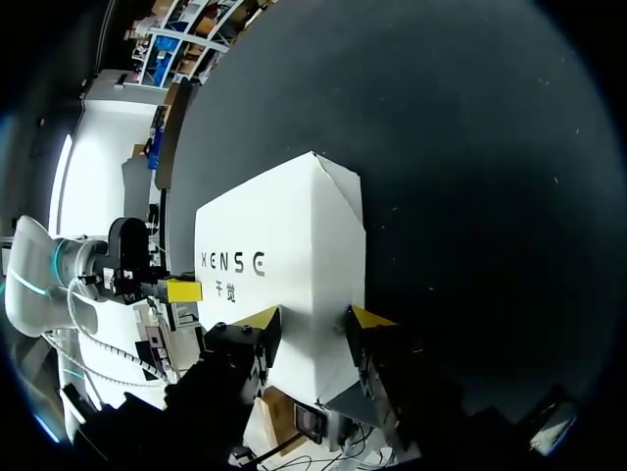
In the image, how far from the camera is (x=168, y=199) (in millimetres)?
1118

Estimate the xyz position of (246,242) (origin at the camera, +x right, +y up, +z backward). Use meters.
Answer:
(-0.047, -0.004, -0.134)

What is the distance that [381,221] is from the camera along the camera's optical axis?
11.4 centimetres

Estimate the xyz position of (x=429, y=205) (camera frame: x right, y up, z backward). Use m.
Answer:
(0.059, 0.016, -0.095)

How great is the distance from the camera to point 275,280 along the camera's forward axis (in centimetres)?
11.1

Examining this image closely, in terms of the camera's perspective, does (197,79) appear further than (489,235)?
Yes

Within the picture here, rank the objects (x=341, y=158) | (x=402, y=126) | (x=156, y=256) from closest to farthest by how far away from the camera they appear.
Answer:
(x=402, y=126), (x=341, y=158), (x=156, y=256)

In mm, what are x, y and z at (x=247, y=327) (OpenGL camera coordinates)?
(-29, -39, -80)

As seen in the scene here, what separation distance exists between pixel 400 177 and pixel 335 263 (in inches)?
2.36

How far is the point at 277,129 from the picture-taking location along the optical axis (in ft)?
0.59

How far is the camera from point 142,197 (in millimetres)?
2016

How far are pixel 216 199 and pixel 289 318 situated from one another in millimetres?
135

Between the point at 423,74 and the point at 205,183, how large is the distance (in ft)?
1.15

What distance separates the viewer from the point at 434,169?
0.302 ft

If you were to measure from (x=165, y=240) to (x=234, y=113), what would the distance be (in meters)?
1.21

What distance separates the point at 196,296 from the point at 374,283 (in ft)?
0.65

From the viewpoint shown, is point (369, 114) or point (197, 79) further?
point (197, 79)

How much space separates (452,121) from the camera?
0.08 m

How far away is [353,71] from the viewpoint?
0.12 meters

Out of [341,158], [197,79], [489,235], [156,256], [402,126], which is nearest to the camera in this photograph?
[489,235]

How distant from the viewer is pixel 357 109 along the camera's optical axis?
12.3 centimetres

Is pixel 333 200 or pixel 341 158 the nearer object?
pixel 333 200
